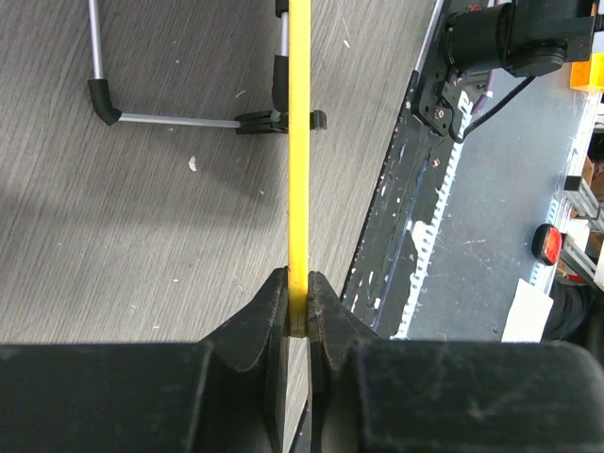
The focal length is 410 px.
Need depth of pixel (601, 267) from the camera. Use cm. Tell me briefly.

Around 90.7 cm.

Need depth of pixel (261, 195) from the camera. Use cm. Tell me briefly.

Around 32.7 cm.

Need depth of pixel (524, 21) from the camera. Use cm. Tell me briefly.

Around 36.9 cm.

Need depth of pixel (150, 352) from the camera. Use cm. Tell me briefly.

Around 3.3 cm.

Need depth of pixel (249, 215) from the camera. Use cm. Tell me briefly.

Around 32.3 cm.

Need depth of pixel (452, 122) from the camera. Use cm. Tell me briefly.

Around 47.9 cm.

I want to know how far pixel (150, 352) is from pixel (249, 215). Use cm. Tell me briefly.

roughly 29.1 cm

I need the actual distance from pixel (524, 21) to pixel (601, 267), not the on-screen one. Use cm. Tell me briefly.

That's roughly 76.8 cm.

